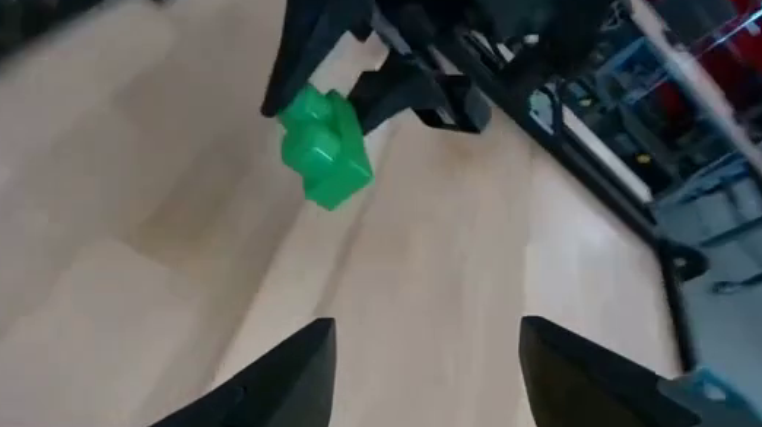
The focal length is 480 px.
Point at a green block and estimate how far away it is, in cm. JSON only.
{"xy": [321, 145], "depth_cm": 22.7}
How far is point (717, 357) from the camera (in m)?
3.084
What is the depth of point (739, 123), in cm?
325.1
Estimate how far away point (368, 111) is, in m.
0.278
